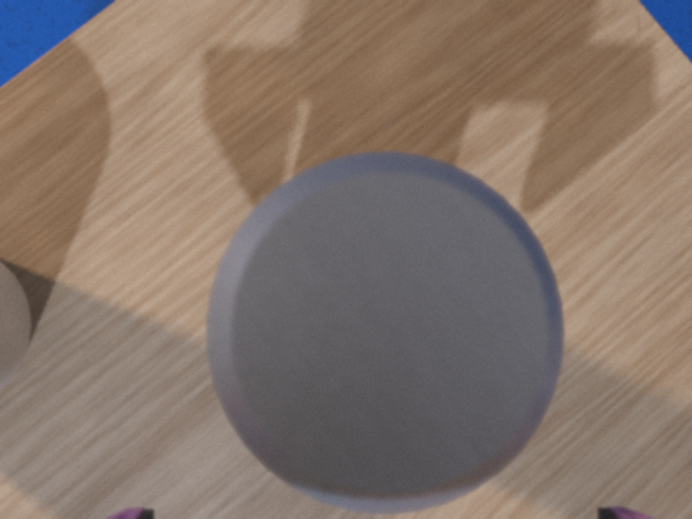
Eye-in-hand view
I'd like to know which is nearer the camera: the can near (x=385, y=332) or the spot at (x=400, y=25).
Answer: the can near (x=385, y=332)
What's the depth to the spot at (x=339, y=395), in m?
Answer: 0.086 m
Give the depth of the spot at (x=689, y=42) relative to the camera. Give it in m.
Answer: 1.156 m
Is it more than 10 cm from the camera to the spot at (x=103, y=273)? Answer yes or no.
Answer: yes
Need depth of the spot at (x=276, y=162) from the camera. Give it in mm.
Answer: 223 mm
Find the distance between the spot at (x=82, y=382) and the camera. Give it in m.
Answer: 0.212 m
